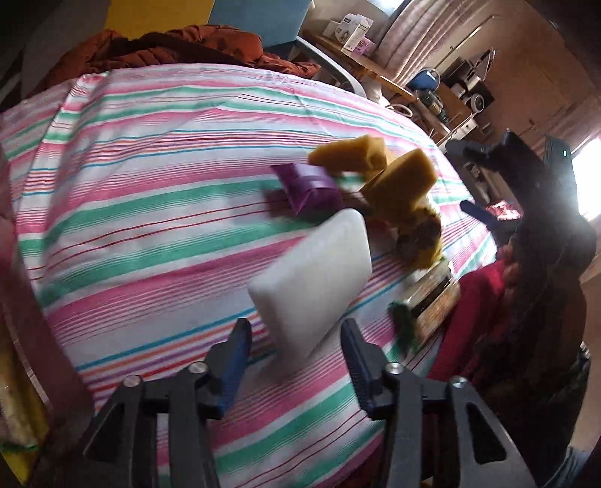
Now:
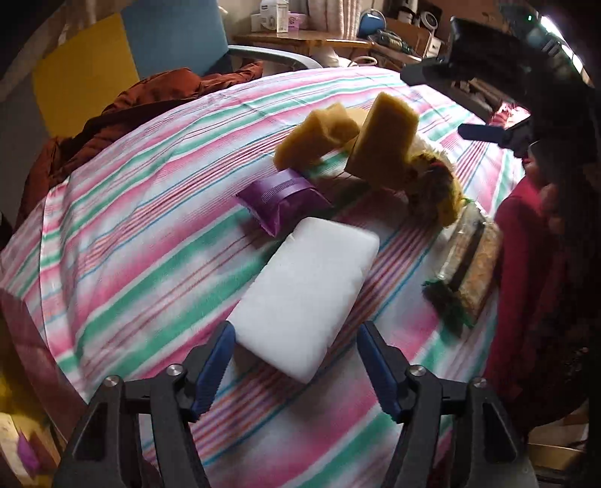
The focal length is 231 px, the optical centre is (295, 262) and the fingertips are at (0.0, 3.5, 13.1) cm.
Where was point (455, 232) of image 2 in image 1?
[426, 276]
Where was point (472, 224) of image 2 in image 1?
[441, 276]
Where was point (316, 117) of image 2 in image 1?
[366, 141]
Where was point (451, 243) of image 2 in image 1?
[420, 282]
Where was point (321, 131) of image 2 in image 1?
[365, 154]
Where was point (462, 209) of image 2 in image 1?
[436, 262]
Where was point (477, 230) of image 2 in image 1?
[444, 282]
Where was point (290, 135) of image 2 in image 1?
[336, 144]
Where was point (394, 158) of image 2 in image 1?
[404, 200]
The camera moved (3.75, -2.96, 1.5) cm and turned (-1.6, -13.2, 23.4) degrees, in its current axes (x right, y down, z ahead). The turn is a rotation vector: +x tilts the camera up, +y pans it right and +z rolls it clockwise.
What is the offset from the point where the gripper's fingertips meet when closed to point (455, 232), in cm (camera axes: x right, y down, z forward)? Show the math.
In image 1: (426, 276)
Lens distortion: too large to triangulate
Depth by eye ≈ 15.7 cm
Right of the camera ≈ 13.3 cm
Down from the camera ≈ -2.4 cm
Offset = (right, down, depth) - fingertips = (13.3, -2.4, 15.7) - (0.0, 3.5, 13.1) = (13.3, -5.9, 2.6) cm
Would closing now pinch that exact spot? no
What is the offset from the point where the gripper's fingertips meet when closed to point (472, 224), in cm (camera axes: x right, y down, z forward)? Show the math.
In image 1: (441, 276)
Lens distortion: too large to triangulate
Depth by eye ≈ 15.2 cm
Right of the camera ≈ 15.1 cm
Down from the camera ≈ -3.2 cm
Offset = (right, down, depth) - fingertips = (15.1, -3.2, 15.2) - (0.0, 3.5, 13.1) = (15.1, -6.7, 2.1) cm
Would closing now pinch that exact spot? no
